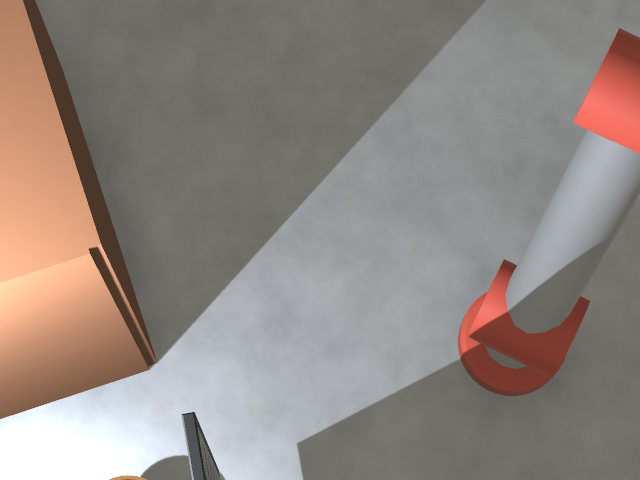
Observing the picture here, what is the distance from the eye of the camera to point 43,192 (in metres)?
1.195

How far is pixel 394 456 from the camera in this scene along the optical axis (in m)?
1.653

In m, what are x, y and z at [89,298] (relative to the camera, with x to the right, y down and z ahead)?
(-0.156, 0.040, 1.310)

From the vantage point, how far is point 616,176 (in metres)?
1.321

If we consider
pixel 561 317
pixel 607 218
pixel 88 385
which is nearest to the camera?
pixel 607 218

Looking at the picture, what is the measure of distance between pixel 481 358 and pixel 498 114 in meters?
0.229

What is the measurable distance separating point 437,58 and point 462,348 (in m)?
0.270

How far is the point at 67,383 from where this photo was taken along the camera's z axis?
5.240ft

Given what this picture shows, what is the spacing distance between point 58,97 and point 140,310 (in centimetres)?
40.6

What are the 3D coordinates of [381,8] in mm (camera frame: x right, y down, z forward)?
(55, -209, 1738)

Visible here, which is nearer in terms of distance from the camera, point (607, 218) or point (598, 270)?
point (607, 218)

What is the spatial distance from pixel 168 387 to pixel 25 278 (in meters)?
0.484

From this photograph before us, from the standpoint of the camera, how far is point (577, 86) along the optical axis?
1.725 meters

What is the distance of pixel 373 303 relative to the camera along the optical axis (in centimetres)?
168.1

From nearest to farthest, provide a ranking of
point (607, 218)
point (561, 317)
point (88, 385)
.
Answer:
point (607, 218) < point (561, 317) < point (88, 385)

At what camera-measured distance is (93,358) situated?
1528 millimetres

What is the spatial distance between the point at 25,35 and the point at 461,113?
0.592 metres

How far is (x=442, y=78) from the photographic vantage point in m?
1.725

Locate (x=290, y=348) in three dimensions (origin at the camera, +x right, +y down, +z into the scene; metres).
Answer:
(-0.026, 0.094, 1.672)

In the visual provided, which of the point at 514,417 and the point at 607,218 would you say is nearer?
the point at 607,218

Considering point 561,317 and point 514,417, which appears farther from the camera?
point 514,417

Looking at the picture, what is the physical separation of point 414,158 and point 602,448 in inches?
11.88

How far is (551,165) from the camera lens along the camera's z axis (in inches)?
67.29
